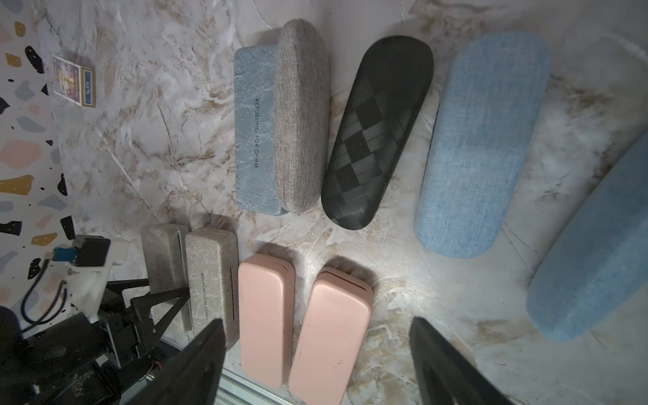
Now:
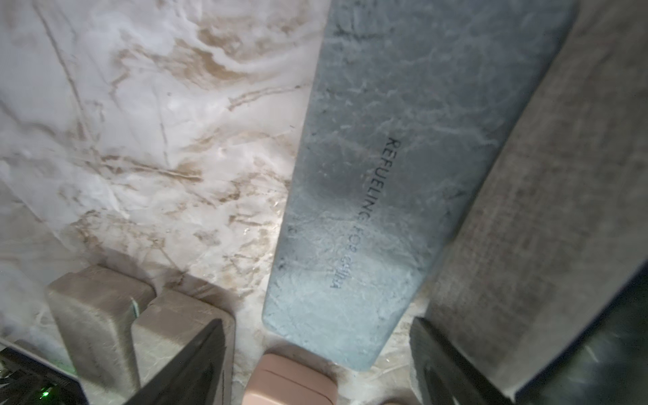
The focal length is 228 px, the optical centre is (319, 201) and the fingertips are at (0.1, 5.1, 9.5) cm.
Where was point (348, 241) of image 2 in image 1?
[255, 143]
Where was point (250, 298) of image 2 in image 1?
[241, 217]
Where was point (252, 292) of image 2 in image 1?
[242, 213]
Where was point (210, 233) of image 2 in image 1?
[220, 183]
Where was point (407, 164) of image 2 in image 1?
[262, 105]
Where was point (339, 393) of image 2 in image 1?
[296, 272]
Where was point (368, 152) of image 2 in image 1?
[251, 106]
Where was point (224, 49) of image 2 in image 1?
[217, 97]
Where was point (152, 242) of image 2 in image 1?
[196, 199]
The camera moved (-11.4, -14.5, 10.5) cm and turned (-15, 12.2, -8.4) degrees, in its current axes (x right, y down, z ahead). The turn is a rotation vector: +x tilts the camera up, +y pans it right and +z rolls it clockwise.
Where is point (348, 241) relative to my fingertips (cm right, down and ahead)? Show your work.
Same point in image 1: (255, 143)
Lens distortion: small
Without the rotation = (255, 143) rotated by (15, -12.2, 8.4) degrees = (203, 49)
Parallax in y = 49 - 241 = -192 px
Pixels from centre = 49 - 201 = -152 px
Depth = (focal length * move down - pixels from centre * move ahead) / parallax = (228 * (-14.5) - (-152) * 10.5) / (-192) = (-3306 - (-1596)) / (-192) = -1710 / (-192) = 8.9 cm
Right of the camera = (x - centre x) * depth / focal length = (348 - 319) * 8.9 / 228 = 1.1 cm
Down from the camera = (y - centre y) * depth / focal length = (241 - 201) * 8.9 / 228 = 1.6 cm
From the fingertips = (right, down, depth) - fingertips = (1.1, 1.6, 8.9) - (0.1, 5.1, 9.5) = (1.0, -3.5, -0.6) cm
Between the fingers? no
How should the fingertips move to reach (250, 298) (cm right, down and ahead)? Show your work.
Same point in image 1: (241, 217)
Lens distortion: small
Without the rotation = (241, 217) rotated by (15, -12.2, 8.4) degrees = (182, 138)
Parallax in y = 138 - 298 = -160 px
Pixels from centre = 138 - 201 = -63 px
Depth = (focal length * move down - pixels from centre * move ahead) / parallax = (228 * (-14.5) - (-63) * 10.5) / (-160) = (-3306 - (-661.5)) / (-160) = -2644.5 / (-160) = 16.5 cm
Right of the camera ~ -5.0 cm
Down from the camera ~ 6.6 cm
From the fingertips = (right, down, depth) - fingertips = (-5.0, 6.6, 16.5) - (0.1, 5.1, 9.5) = (-5.1, 1.5, 7.0) cm
Between the fingers? no
